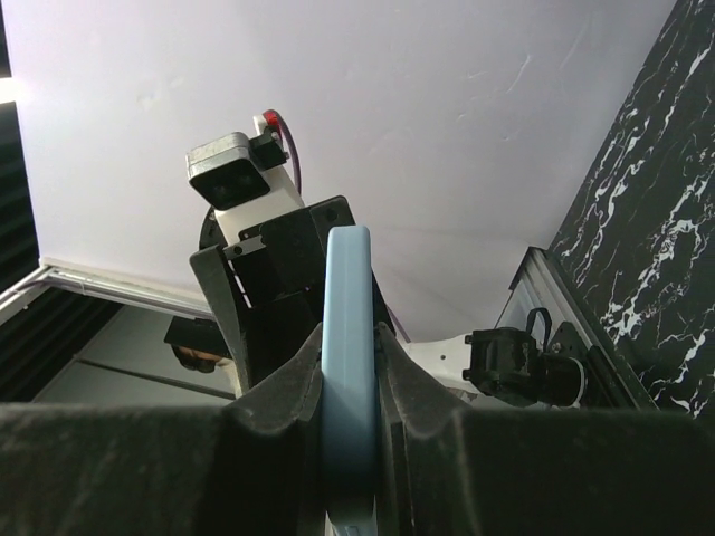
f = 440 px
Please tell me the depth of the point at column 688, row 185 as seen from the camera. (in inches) approx. 17.9 in
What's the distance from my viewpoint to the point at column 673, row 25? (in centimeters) approx. 54.5 cm
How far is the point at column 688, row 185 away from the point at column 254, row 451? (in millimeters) approx. 557 mm
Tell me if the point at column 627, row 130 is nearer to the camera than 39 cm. no
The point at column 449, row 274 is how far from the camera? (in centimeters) approx. 83.8 cm
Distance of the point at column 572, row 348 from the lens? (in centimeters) approx. 58.8 cm
